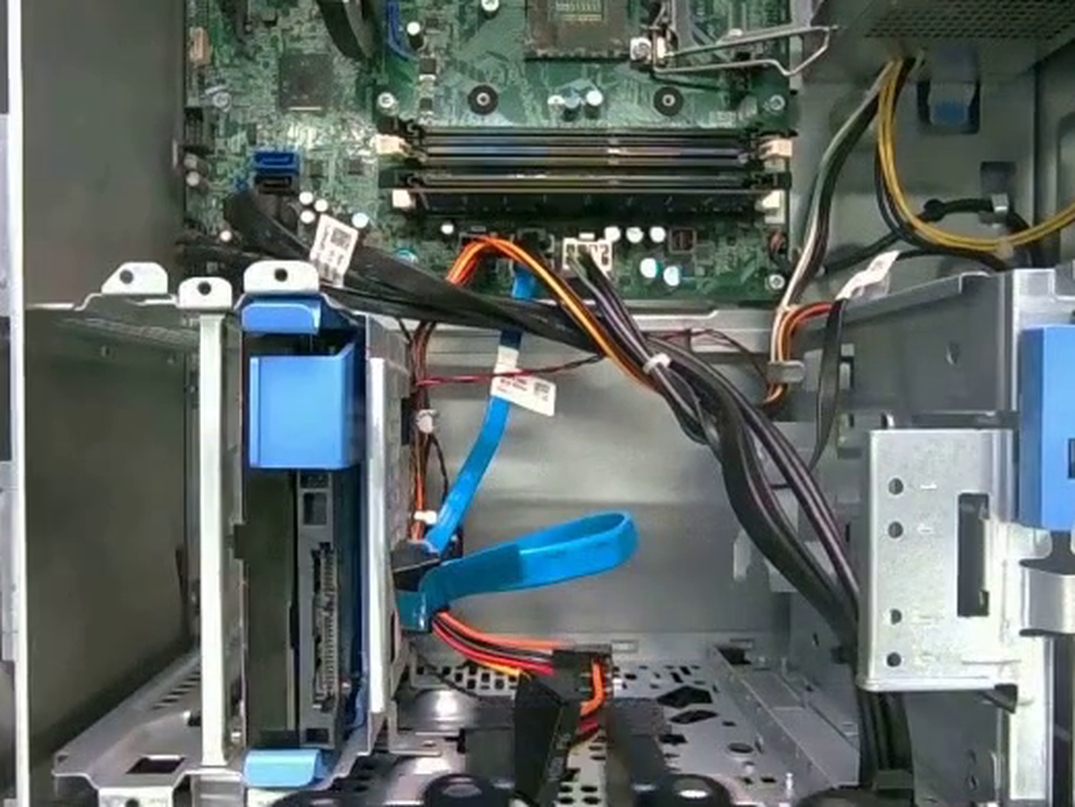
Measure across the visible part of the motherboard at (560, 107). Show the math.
Real size ≈ 24.1 cm
Endpoints: (187, 107), (792, 107)
Apparent size = 792 − 187 = 605 px
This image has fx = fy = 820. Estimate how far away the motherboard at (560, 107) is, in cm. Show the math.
Depth = focal length × real size / apparent size = 820 × 24.1 / 605 = 32.7 cm
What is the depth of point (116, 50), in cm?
26.2
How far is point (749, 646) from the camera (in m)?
0.348
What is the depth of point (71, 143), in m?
0.230
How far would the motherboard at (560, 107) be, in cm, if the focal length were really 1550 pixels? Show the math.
Depth = focal length × real size / apparent size = 1550 × 24.1 / 605 = 61.7 cm
